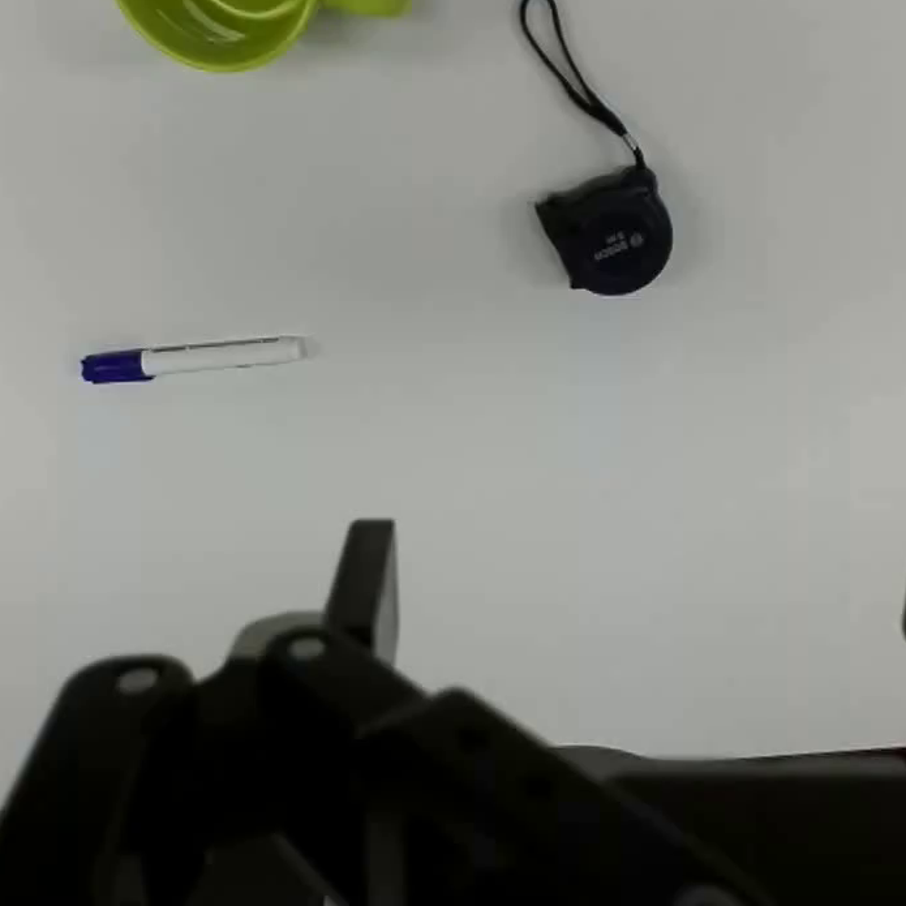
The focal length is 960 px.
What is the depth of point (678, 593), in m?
0.690
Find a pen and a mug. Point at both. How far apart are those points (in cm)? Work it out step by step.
Pen: pixel (141, 363), depth ≈ 57.9 cm
Mug: pixel (222, 17), depth ≈ 45.2 cm
Difference in the image plane ≈ 17.4 cm
Depth difference = 57.9 - 45.2 = 12.7 cm
Distance = √(difference in the image plane² + depth difference²) = √(17.4² + 12.7²) = 21.5 cm
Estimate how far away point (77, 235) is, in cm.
53.7
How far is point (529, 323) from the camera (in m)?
0.569
